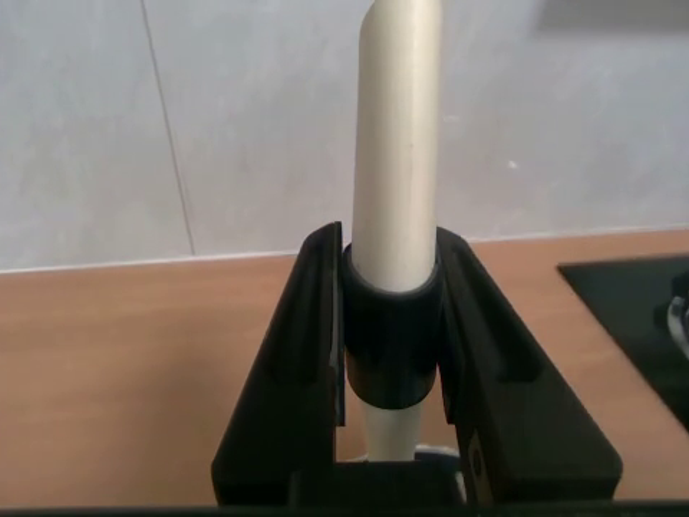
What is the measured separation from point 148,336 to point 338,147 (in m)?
0.324

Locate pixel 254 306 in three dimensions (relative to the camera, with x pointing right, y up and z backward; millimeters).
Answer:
(-112, -60, -587)

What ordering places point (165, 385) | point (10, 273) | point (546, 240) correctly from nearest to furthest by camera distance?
point (165, 385) → point (10, 273) → point (546, 240)

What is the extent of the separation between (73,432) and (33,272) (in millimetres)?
269

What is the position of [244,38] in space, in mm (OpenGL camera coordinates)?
(-107, 237, -503)

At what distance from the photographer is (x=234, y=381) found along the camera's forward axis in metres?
0.491

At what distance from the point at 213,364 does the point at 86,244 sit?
282 millimetres

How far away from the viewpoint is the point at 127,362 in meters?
0.499

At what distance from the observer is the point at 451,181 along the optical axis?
0.675 m

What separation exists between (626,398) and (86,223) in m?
0.704

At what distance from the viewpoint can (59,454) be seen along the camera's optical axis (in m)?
0.412

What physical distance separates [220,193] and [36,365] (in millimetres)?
289

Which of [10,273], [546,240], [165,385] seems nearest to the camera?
[165,385]

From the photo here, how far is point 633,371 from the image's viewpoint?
554mm

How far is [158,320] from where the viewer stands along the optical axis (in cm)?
55.2

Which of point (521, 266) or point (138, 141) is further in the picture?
point (521, 266)

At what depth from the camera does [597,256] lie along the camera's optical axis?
753mm

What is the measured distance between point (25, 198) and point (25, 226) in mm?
44

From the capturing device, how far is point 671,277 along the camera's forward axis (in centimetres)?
71.1

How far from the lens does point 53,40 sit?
47.5 cm

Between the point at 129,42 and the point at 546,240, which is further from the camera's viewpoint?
the point at 546,240

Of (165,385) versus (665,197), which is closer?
(165,385)

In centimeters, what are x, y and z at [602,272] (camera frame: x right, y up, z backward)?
(39.8, -2.1, -70.9)
